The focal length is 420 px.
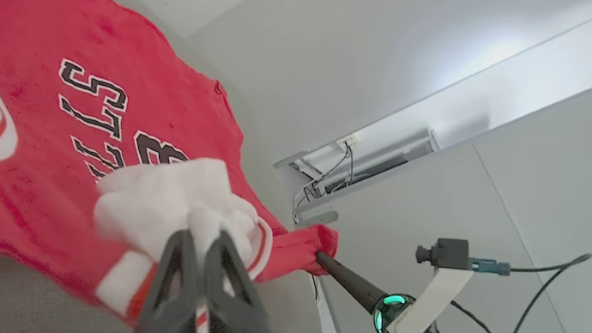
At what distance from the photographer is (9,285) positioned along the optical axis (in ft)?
0.585

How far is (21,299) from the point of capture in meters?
0.182

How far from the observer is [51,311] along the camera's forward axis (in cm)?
19.7

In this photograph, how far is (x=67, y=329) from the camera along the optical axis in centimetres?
20.3
